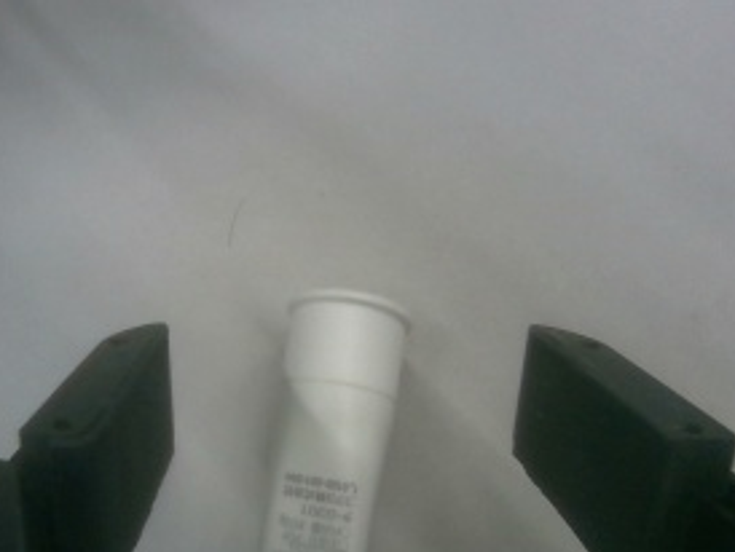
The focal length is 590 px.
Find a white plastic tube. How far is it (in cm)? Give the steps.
Pixel: (350, 325)
Edge pixels: (274, 463), (375, 477)
Size in pixels = √((375 − 274)² + (477 − 463)²) = 102 px
True size ≈ 1.9 cm
Distance from the camera = focal length × true size / size in pixels = 590 × 1.9 / 102 = 11.0 cm
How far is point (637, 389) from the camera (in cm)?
7.5
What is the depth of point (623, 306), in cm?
13.6
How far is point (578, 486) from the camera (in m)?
0.08
